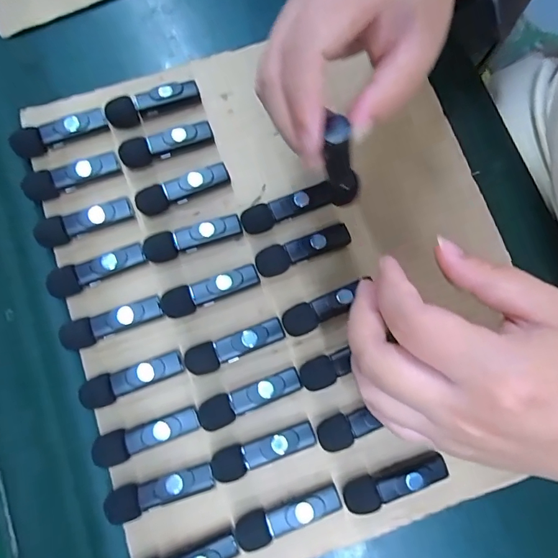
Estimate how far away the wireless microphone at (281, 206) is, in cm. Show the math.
Opposite edges: (242, 225), (332, 193)
Physical span across the line of sight ≈ 6.5 cm
Span in the image = √((332 - 242)² + (225 - 193)²) = 96 px
Focal length ≈ 430 px
Distance from the camera = focal length · physical span / span in the image = 430 · 6.5 / 96 = 29.1 cm
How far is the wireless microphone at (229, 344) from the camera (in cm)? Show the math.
Opposite edges: (184, 365), (284, 330)
Physical span across the line of sight ≈ 6.8 cm
Span in the image = √((284 - 184)² + (365 - 330)²) = 106 px
Distance from the camera = focal length · physical span / span in the image = 430 · 6.8 / 106 = 27.6 cm
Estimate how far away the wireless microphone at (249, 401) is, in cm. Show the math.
Opposite edges: (199, 420), (299, 375)
Physical span across the line of sight ≈ 6.9 cm
Span in the image = √((299 - 199)² + (420 - 375)²) = 110 px
Distance from the camera = focal length · physical span / span in the image = 430 · 6.9 / 110 = 27.0 cm
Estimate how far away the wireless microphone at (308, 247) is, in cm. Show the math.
Opposite edges: (256, 268), (347, 229)
Physical span across the line of sight ≈ 6.7 cm
Span in the image = √((347 - 256)² + (268 - 229)²) = 99 px
Distance from the camera = focal length · physical span / span in the image = 430 · 6.7 / 99 = 29.1 cm
